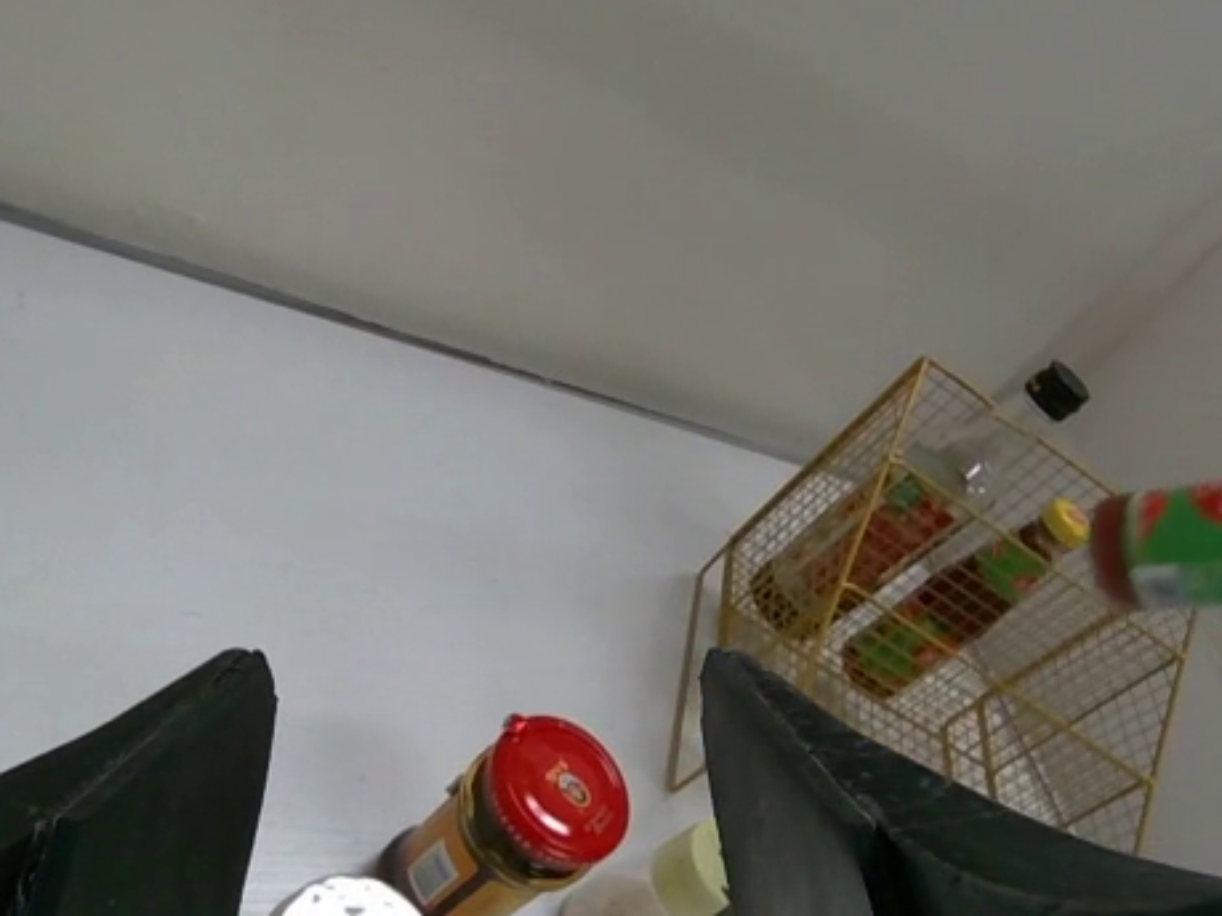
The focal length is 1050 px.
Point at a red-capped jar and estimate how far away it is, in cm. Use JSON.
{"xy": [539, 808], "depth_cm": 40.7}
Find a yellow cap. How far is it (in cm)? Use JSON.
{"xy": [688, 872], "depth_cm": 48.1}
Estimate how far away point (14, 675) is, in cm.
47.2
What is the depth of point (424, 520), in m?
0.675
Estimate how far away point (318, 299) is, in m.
0.773
